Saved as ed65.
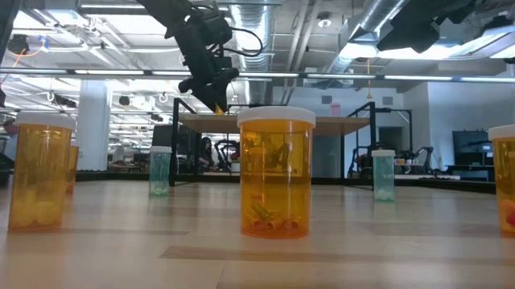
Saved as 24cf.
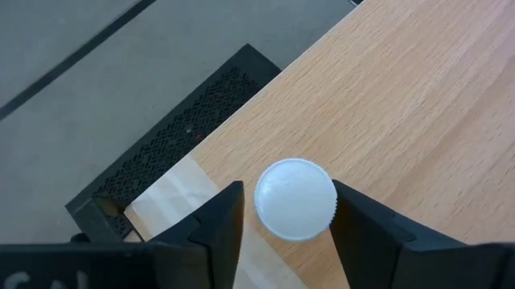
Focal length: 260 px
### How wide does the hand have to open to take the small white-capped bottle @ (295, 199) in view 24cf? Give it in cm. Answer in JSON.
{"estimate_cm": 2.6}

